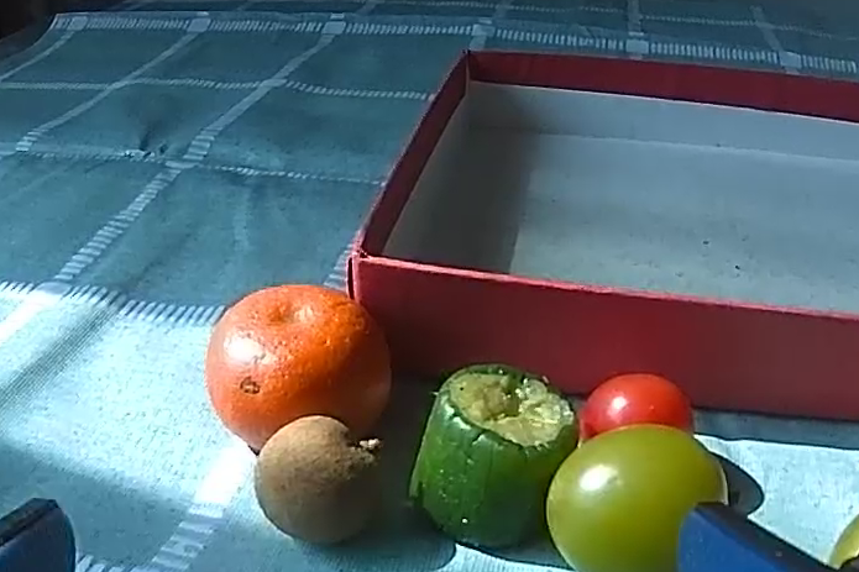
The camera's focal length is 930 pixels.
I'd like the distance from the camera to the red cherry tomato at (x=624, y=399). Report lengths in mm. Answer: about 197 mm
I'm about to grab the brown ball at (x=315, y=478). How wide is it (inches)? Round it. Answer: about 1 in
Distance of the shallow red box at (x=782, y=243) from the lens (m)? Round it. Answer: about 0.30 m
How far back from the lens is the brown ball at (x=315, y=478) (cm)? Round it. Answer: about 18 cm
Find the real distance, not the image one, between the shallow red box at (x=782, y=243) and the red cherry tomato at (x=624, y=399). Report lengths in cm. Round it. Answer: about 14 cm
